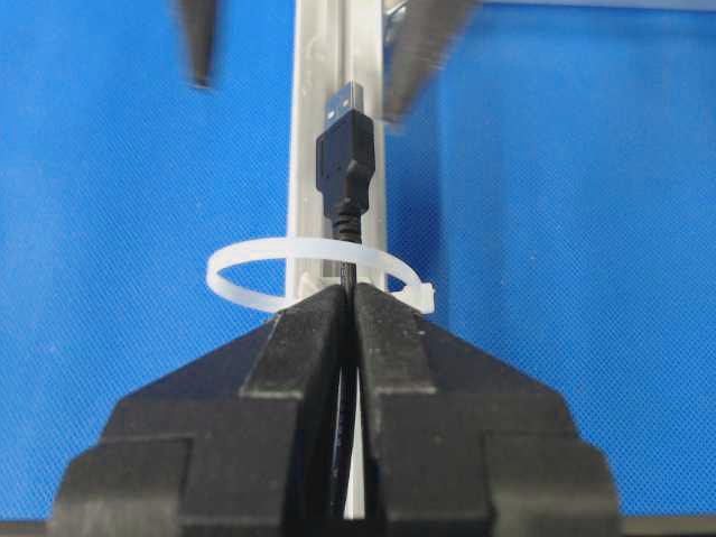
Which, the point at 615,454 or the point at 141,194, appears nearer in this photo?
the point at 615,454

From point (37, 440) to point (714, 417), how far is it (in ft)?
0.667

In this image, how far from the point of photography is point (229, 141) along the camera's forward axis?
0.257 m

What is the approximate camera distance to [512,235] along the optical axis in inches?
9.71

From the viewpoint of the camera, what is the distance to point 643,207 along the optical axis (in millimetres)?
254

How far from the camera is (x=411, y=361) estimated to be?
10.8cm

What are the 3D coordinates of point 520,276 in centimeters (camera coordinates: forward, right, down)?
(24.0, 5.4, 0.3)

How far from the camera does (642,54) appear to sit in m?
0.283

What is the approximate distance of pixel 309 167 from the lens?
223 millimetres

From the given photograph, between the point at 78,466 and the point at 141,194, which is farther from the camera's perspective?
the point at 141,194

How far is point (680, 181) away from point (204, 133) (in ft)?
0.557

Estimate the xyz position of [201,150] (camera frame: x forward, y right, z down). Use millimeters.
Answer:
(254, -55, -41)

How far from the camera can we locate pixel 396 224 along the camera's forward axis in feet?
0.807

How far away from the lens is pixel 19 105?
25.8 centimetres

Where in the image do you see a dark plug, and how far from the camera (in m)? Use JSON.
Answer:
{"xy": [346, 156], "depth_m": 0.160}

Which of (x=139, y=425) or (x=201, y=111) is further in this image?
(x=201, y=111)

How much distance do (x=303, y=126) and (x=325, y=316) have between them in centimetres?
11.2

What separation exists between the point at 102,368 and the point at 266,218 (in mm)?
71
